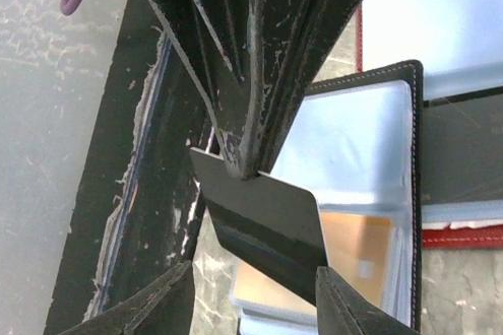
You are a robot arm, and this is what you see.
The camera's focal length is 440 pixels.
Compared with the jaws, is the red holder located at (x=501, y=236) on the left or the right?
Pretty sure it's right.
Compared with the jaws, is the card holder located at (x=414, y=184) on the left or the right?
Pretty sure it's right.
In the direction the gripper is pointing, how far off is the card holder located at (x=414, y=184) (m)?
About 0.072 meters, forward only.
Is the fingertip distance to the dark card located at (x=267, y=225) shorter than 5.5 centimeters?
Yes.
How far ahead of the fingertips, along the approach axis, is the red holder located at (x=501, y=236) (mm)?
The red holder located at (x=501, y=236): 42 millimeters.
